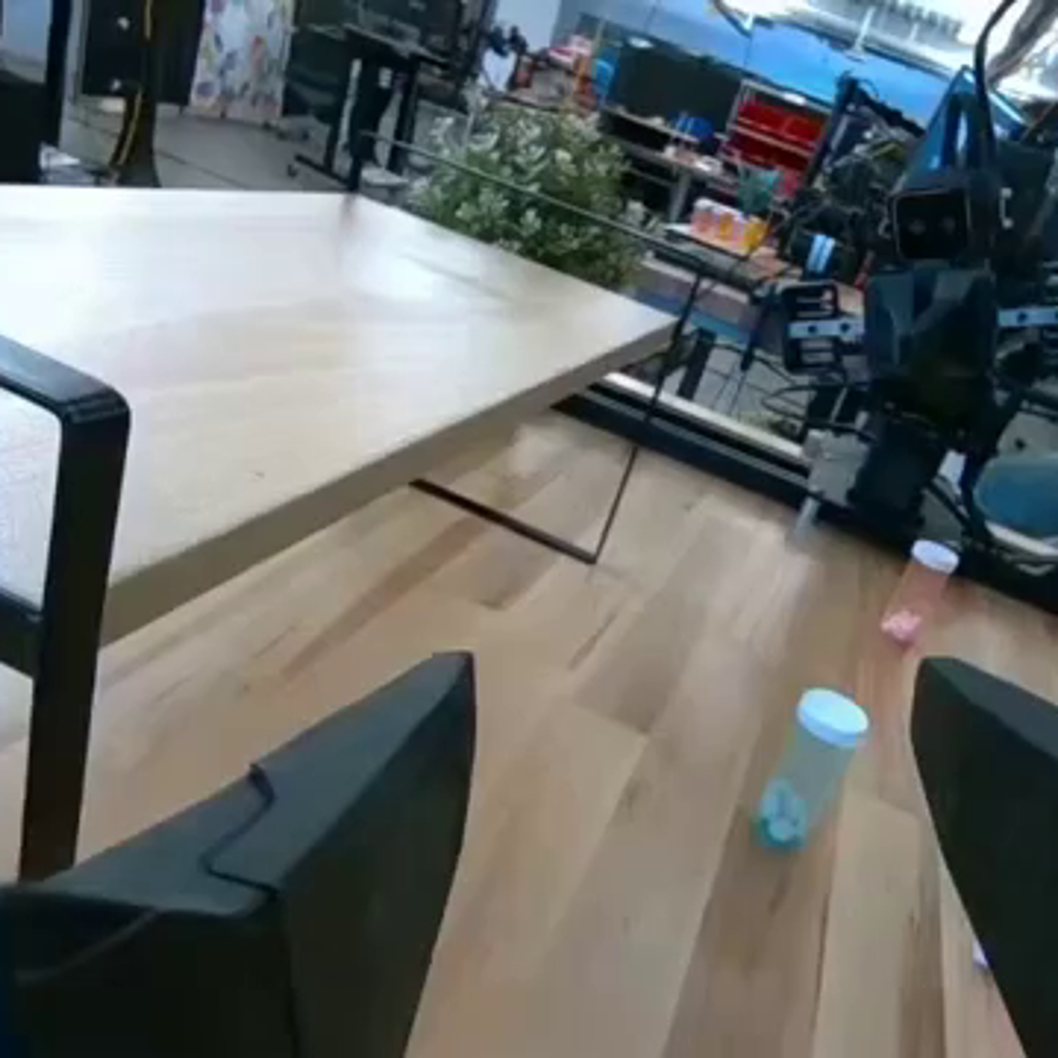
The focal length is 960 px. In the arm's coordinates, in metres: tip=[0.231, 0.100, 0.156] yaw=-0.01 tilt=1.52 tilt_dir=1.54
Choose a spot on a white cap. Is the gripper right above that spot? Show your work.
White cap: pixel (833, 718)
Spot straight below the gripper: below the image
Offset right in the image ≈ 0.105 m
Offset up in the image ≈ 0.202 m
Image right, in the arm's axes = (cos(yaw), sin(yaw)) = (cos(-0.01), sin(-0.01)) = (1.000, -0.010)
Image up, in the arm's axes = (-sin(yaw), cos(yaw)) = (0.010, 1.000)
Move = offset right × image right + offset up × image up = 0.105 × (1.000, -0.010) + 0.202 × (0.010, 1.000) = (0.107, 0.201) m
New position = tip + move = (0.231, 0.100) + (0.107, 0.201) = (0.338, 0.301) m
Length of the move = √(0.107² + 0.201²) = 0.228 m
Lined up (within 0.02 m)? 0.228 ≥ 0.02, so no
